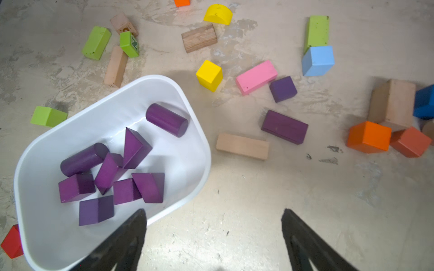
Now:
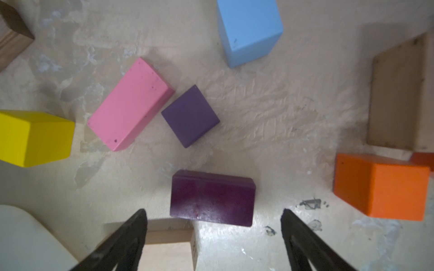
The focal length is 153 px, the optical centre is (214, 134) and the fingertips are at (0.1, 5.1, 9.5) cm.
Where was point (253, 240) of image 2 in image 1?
[298, 158]
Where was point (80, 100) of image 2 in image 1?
[228, 70]
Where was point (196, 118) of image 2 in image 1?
[287, 89]
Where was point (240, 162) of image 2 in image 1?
[299, 117]
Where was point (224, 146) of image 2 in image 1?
[293, 108]
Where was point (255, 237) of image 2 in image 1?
[300, 157]
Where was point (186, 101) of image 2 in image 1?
[283, 81]
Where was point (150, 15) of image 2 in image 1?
[272, 47]
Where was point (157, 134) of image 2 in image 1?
[261, 94]
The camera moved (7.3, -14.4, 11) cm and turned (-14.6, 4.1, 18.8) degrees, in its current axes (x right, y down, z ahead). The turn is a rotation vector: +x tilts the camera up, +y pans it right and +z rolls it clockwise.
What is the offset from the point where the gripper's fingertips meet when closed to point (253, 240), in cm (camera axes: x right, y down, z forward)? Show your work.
In image 1: (298, 158)
Lens distortion: small
Corrected for the turn = (298, 158) rotated by (14.6, -4.1, -18.8) degrees = (282, 93)
Disparity in y = 93 - 240 = -147 px
Pixels from centre = 93 - 134 = -41 px
Depth = (focal length * move down - pixels from centre * move ahead) / disparity = (153 * (-14.4) - (-41) * 11) / (-147) = (-2203.2 - (-451)) / (-147) = -1752.2 / (-147) = 11.9 cm
Right of the camera: about 3.1 cm
Down from the camera: about 7.7 cm
Offset = (right, down, depth) - fingertips = (3.1, 7.7, 11.9) - (0.1, 5.1, 9.5) = (3.0, 2.6, 2.4) cm
Between the fingers? no
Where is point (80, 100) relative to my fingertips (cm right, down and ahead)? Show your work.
In image 1: (228, 70)
Lens distortion: small
Corrected for the turn = (228, 70) rotated by (14.6, -4.1, -18.8) degrees = (187, 19)
Disparity in x = 187 - 80 = 107 px
Pixels from centre = 187 - 214 = -27 px
Depth = (focal length * move right - pixels from centre * move ahead) / disparity = (153 * 7.3 - (-27) * 11) / 107 = (1116.9 - (-297)) / 107 = 1413.9 / 107 = 13.2 cm
Right of the camera: about -11.6 cm
Down from the camera: about -2.8 cm
Offset = (right, down, depth) - fingertips = (-11.6, -2.8, 13.2) - (0.1, 5.1, 9.5) = (-11.7, -7.9, 3.7) cm
Between the fingers? no
